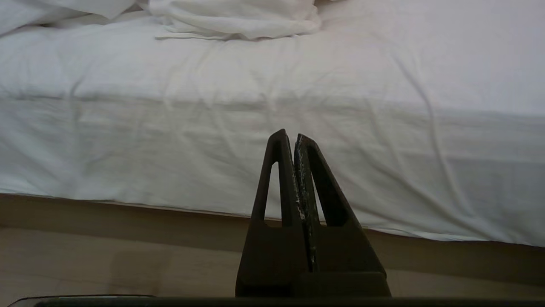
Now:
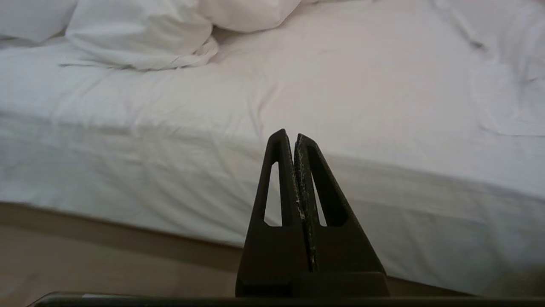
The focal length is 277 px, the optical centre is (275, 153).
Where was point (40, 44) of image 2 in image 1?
[114, 20]
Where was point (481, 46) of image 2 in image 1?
out of view
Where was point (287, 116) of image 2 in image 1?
[447, 78]
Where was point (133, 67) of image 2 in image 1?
[241, 37]
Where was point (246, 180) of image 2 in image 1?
[405, 150]
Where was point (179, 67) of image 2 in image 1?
[294, 34]
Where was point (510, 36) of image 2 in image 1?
out of view
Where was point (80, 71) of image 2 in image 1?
[181, 44]
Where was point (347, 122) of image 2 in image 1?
[517, 80]
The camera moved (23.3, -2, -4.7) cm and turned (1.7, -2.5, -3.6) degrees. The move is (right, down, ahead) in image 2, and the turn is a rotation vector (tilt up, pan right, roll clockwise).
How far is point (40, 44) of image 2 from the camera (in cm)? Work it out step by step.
Match in image 1: (114, 20)
Lens distortion: small
Without the rotation = (114, 20) rotated by (-1.7, 2.5, 3.6) degrees = (140, 24)
Disparity in x = 140 - 40 = 100 px
Pixels from centre = 140 - 275 = -135 px
Depth = (focal length * move right - pixels from centre * move ahead) / disparity = (277 * 23.3 - (-135) * (-4.7)) / 100 = (6454.1 - 634.5) / 100 = 5819.6 / 100 = 58.2 cm
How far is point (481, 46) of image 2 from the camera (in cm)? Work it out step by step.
Match in image 1: out of view, so can't triangulate
Depth ~ 56.9 cm
